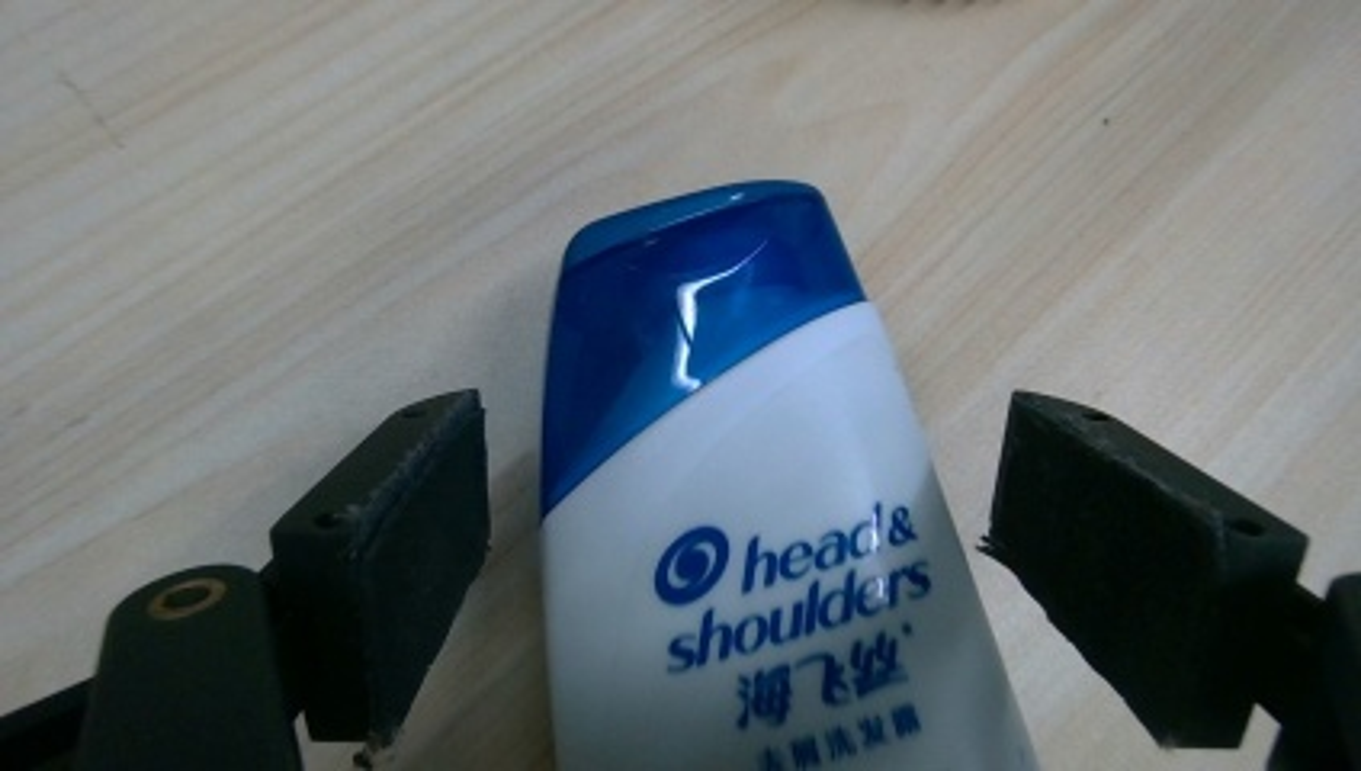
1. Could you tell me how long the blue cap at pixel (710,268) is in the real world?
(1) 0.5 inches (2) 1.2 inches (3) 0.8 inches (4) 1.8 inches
(4) 1.8 inches
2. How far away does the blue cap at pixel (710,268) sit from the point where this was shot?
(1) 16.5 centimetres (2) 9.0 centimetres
(2) 9.0 centimetres
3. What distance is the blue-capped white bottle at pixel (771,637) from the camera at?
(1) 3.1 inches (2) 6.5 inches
(1) 3.1 inches
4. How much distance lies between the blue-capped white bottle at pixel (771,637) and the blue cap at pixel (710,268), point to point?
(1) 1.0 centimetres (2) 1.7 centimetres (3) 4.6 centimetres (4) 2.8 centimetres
(3) 4.6 centimetres
